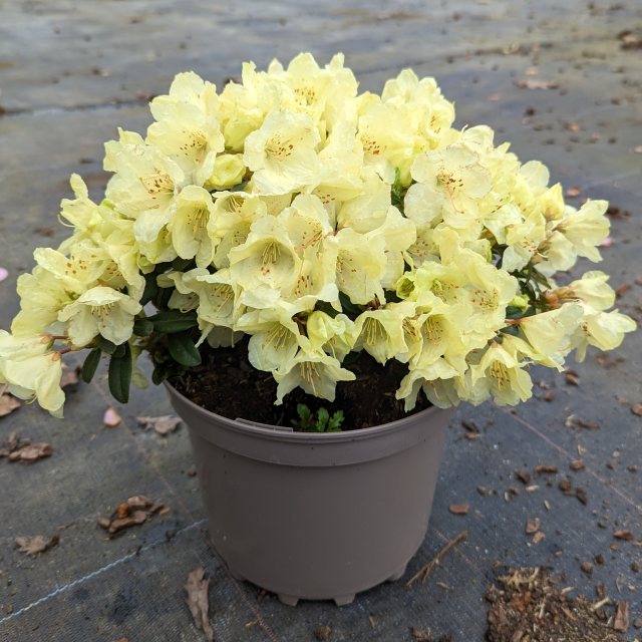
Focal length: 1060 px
Prompt: Compared with the gray pot @ (316, 500), is the point at (302, 279) closer to the camera? (yes/no)
Response: yes

Prompt: Which one's nearer, the yellow flower @ (188, 125) or the wood chip @ (129, 514)?
Response: the yellow flower

Prompt: Can you measure the wood chip @ (129, 514) to the yellow flower @ (188, 125)? In cm, please.
Response: ~45.2 centimetres

Prompt: Quick one: depth of the pot rim @ (309, 435)? In cm, please.
Response: ~76.6 centimetres

